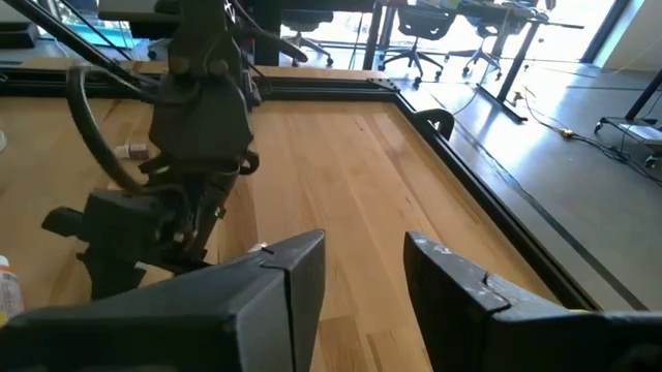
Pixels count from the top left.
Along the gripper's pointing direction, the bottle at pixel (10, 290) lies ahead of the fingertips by 5.0 inches.
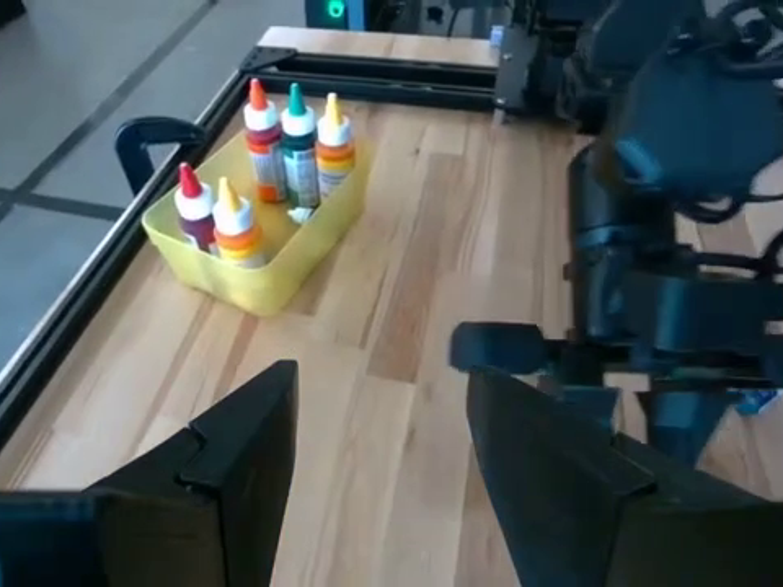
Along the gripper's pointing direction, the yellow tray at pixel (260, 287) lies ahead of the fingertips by 11.4 inches.
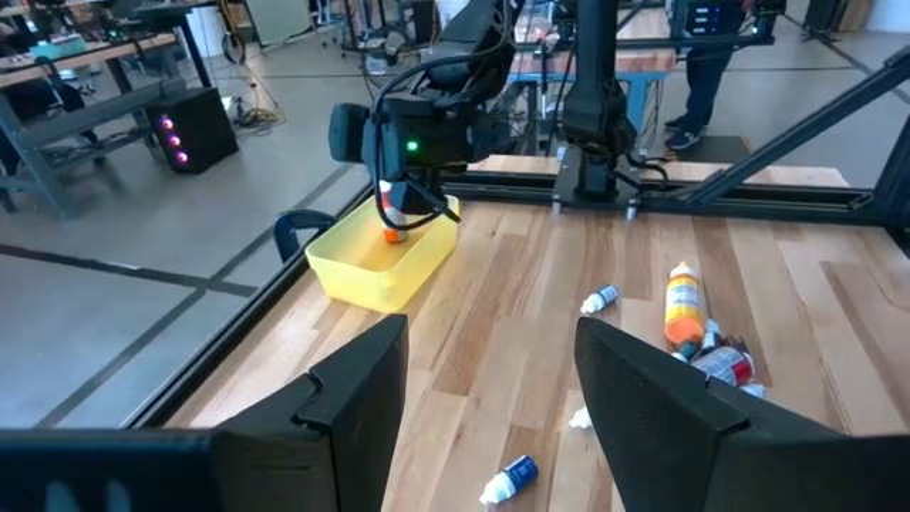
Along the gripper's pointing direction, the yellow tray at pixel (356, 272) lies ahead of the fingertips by 15.4 inches.
